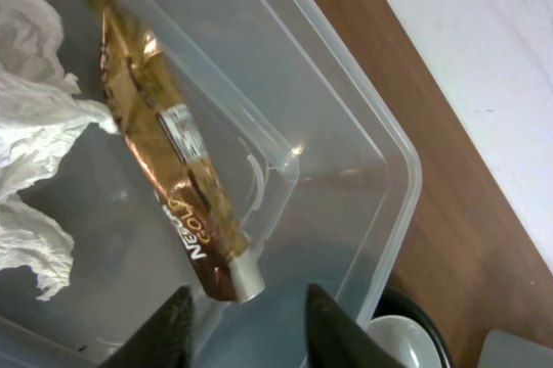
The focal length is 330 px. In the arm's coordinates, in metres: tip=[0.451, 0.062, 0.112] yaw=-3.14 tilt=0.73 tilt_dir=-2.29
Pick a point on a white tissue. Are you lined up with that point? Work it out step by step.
White tissue: pixel (7, 121)
Spot straight below the gripper: (148, 252)
Offset right in the picture ≈ -0.067 m
Offset up in the picture ≈ 0.060 m
Picture right, in the arm's axes = (cos(yaw), sin(yaw)) = (cos(-3.14), sin(-3.14)) = (-1.000, -0.002)
Picture up, in the arm's axes = (-sin(yaw), cos(yaw)) = (0.002, -1.000)
Move = offset right × picture right + offset up × picture up = -0.067 × (-1.000, -0.002) + 0.060 × (0.002, -1.000) = (0.067, -0.060) m
Goal = tip + move = (0.451, 0.062) + (0.067, -0.060) = (0.518, 0.002) m
Distance to move = √(0.067² + (-0.060)²) = 0.090 m
Lined up (within 0.02 m)? 0.090 ≥ 0.02, so no
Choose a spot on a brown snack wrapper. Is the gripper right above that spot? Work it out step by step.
Brown snack wrapper: pixel (203, 215)
Spot straight below the gripper: (148, 252)
Offset right in the picture ≈ 0.016 m
Offset up in the picture ≈ 0.023 m
Picture right, in the arm's axes = (cos(yaw), sin(yaw)) = (cos(-3.14), sin(-3.14)) = (-1.000, -0.002)
Picture up, in the arm's axes = (-sin(yaw), cos(yaw)) = (0.002, -1.000)
Move = offset right × picture right + offset up × picture up = 0.016 × (-1.000, -0.002) + 0.023 × (0.002, -1.000) = (-0.016, -0.023) m
Goal = tip + move = (0.451, 0.062) + (-0.016, -0.023) = (0.435, 0.039) m
Distance to move = √((-0.016)² + (-0.023)²) = 0.028 m
Lined up (within 0.02 m)? 0.028 ≥ 0.02, so no
